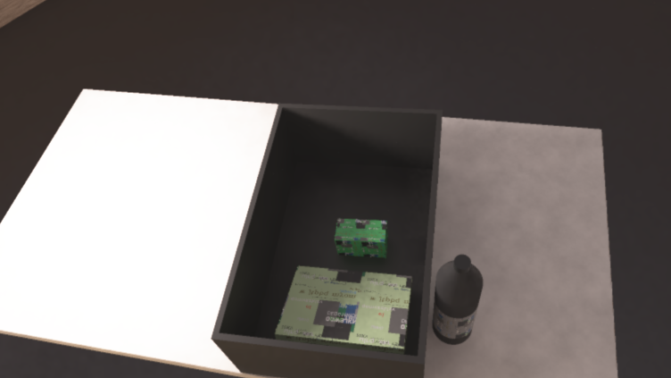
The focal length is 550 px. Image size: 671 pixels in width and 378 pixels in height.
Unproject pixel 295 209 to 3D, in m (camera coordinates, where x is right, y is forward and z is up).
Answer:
(-0.104, 1.441, -0.054)

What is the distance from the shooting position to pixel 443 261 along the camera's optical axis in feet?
4.298

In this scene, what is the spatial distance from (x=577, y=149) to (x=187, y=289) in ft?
3.498

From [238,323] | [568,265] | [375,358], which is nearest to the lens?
[375,358]

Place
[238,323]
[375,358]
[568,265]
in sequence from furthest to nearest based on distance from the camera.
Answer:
1. [568,265]
2. [238,323]
3. [375,358]

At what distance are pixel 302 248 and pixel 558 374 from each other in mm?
640

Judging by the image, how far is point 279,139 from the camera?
135.0 cm

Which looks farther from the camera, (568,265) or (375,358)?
(568,265)

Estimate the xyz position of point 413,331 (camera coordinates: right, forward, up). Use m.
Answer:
(0.174, 1.218, -0.318)

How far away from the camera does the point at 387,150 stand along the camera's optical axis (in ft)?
4.686

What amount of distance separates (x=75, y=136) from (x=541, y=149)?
4.470 feet

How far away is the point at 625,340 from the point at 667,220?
0.601 m

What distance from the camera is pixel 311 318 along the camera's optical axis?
45.59 inches

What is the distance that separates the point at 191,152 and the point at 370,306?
744 mm

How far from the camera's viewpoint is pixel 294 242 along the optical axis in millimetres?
1384

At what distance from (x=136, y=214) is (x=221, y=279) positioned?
0.333m

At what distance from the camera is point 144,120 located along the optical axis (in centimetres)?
169.6

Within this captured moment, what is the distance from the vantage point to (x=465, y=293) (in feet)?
3.262

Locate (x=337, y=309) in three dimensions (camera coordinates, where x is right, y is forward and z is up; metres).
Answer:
(0.005, 1.173, -0.258)

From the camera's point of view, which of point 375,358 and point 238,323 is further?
point 238,323

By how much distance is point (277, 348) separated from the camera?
40.24 inches

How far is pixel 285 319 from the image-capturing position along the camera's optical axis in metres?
1.161
